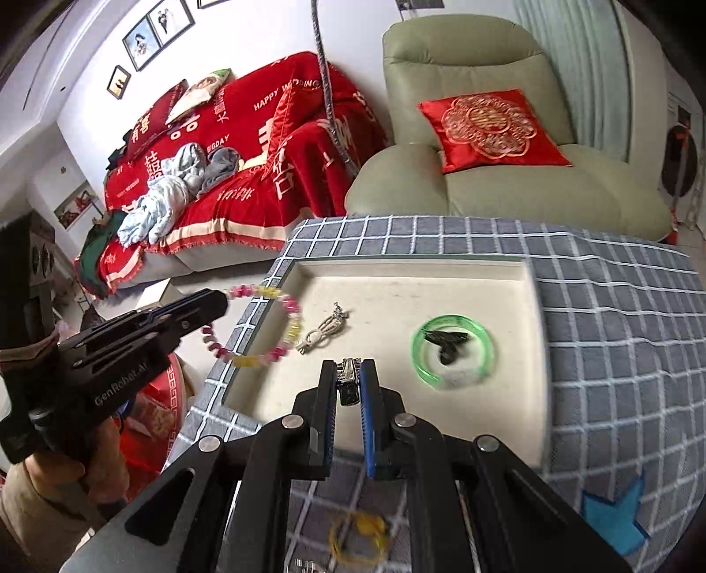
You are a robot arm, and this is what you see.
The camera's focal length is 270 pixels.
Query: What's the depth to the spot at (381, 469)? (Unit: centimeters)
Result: Maybe 6.3 cm.
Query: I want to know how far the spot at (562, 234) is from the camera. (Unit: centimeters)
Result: About 27.8 cm from the camera.
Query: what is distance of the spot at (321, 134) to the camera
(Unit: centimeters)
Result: The spot at (321, 134) sits about 72.7 cm away.
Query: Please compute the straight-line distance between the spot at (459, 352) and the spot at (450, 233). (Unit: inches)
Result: They're about 7.4 in apart.
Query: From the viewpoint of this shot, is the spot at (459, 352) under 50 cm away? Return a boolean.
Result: true
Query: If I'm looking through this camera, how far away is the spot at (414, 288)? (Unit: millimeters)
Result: Close to 303 mm.
